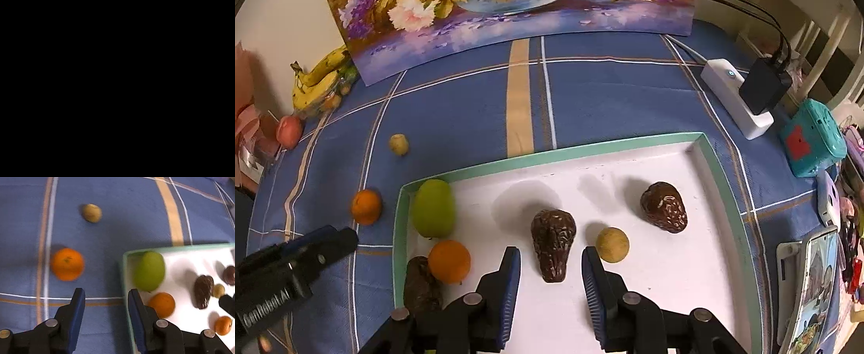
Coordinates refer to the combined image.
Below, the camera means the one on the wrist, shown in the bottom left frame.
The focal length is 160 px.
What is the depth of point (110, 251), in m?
0.22
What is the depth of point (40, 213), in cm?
21.5
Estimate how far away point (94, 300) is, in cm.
19.2
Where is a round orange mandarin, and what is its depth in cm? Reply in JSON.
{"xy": [67, 263], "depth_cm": 17.3}
